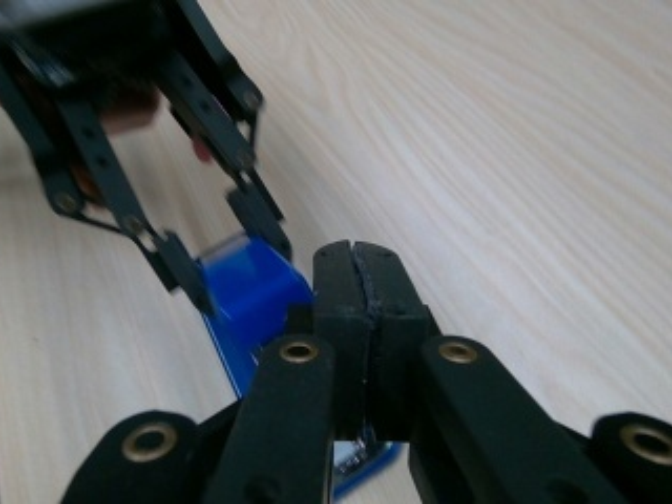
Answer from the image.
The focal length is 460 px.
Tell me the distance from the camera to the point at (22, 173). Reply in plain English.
The camera is 28.9cm from the point at (22, 173).
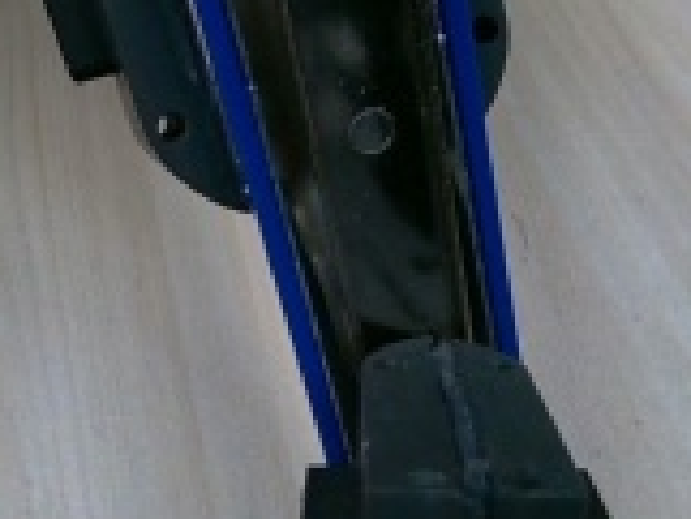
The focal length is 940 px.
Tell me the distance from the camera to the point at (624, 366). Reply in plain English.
The camera is 17.6cm from the point at (624, 366).
